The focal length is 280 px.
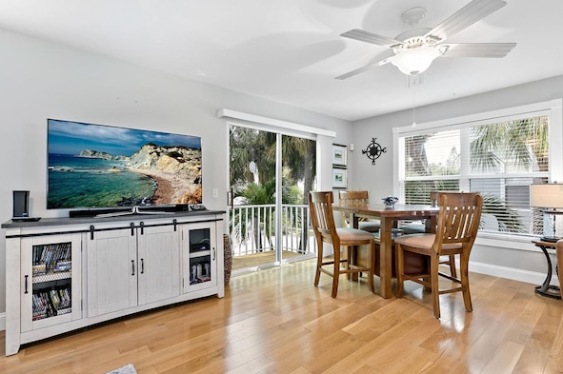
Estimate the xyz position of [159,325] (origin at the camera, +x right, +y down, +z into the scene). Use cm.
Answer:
(-101, 115, 237)

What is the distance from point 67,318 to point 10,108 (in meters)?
1.77

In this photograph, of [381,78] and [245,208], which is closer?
[381,78]

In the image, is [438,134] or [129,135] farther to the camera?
[438,134]

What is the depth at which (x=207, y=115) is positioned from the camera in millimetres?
3524

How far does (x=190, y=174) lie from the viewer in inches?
127

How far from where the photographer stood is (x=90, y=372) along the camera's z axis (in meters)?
1.76

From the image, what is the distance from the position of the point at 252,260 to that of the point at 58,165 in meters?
2.66

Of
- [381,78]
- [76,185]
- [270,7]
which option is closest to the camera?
[270,7]

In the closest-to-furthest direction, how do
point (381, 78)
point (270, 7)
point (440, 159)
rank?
1. point (270, 7)
2. point (381, 78)
3. point (440, 159)

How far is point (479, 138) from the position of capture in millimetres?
3877

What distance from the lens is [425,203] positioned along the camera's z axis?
4.48 m

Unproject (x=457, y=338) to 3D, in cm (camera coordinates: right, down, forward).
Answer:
(131, 112, 207)

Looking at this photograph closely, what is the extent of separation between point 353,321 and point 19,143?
318cm

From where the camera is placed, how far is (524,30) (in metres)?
2.30

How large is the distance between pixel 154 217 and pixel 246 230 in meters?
1.93

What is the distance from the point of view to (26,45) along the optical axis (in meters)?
2.48

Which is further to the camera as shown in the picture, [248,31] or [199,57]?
[199,57]

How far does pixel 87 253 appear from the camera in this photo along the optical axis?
230cm

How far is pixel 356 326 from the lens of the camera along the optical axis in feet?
7.44

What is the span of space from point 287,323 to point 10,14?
10.5ft

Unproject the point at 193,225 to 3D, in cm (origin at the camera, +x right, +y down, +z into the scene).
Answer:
(-88, 38, 287)

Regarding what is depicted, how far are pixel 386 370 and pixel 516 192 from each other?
319cm
